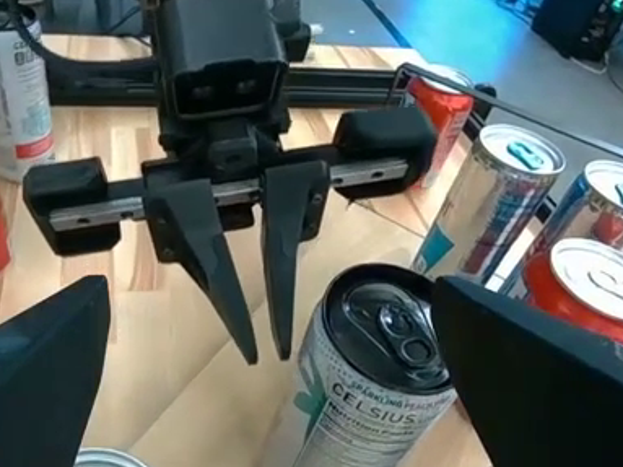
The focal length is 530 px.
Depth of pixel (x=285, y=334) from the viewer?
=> about 8.3 in
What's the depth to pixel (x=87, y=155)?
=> about 20.6 in
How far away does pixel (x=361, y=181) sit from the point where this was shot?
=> about 10.3 in
